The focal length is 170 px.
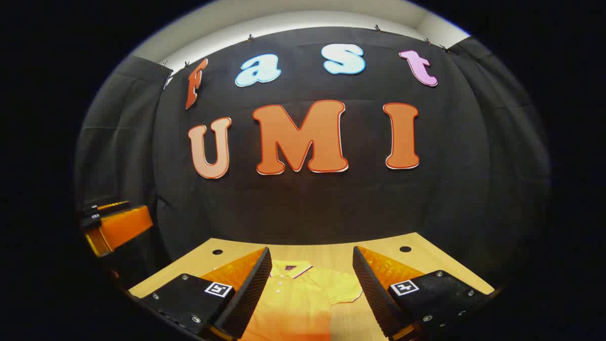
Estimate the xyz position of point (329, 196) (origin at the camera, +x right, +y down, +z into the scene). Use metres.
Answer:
(0.106, 0.115, 0.630)

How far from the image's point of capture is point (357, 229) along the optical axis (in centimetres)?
63.8

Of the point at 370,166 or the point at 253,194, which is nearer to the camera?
the point at 370,166

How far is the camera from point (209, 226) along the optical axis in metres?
0.697

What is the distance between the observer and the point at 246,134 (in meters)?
0.637

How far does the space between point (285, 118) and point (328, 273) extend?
25.57 inches

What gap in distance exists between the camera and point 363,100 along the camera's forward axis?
22.00 inches

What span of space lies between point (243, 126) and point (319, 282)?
0.706 meters

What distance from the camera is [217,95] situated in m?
0.634

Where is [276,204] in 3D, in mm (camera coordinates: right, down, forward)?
(-113, 162, 662)

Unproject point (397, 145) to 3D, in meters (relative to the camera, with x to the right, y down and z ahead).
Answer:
(0.374, -0.119, 0.564)

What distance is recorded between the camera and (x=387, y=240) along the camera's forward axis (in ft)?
1.904

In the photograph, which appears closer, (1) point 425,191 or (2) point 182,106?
(1) point 425,191

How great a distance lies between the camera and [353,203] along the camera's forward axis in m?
0.623

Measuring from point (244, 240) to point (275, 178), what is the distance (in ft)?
1.346

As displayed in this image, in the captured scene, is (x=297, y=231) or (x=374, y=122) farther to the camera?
(x=297, y=231)

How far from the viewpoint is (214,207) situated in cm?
70.4

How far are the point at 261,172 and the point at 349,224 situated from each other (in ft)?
1.471

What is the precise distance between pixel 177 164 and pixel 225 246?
52.3 centimetres

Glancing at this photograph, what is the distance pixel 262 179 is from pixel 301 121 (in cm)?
30.6

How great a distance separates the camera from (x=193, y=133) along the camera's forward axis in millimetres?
671
